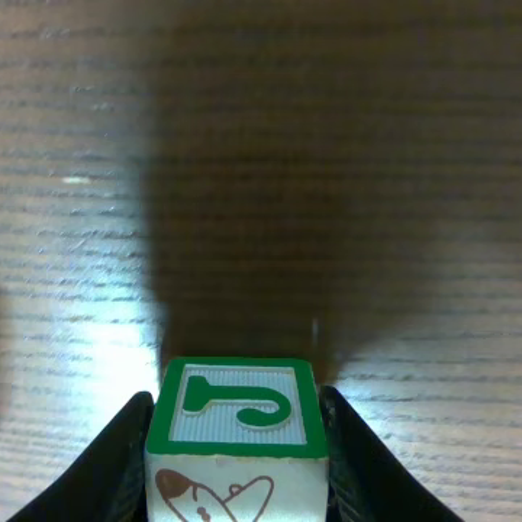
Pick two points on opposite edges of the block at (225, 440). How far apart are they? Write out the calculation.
True size ≈ 2.9 cm
Endpoints: (147, 440), (325, 440)
Size in the image = 325 - 147 = 178 px
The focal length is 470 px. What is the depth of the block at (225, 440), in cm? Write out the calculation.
Distance = focal length · true size / size in the image = 470 · 2.9 / 178 = 7.7 cm
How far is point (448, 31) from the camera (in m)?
0.08
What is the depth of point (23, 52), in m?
0.08
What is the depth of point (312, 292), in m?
0.09
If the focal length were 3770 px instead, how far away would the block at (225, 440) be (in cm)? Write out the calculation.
Distance = focal length · true size / size in the image = 3770 · 2.9 / 178 = 61.4 cm
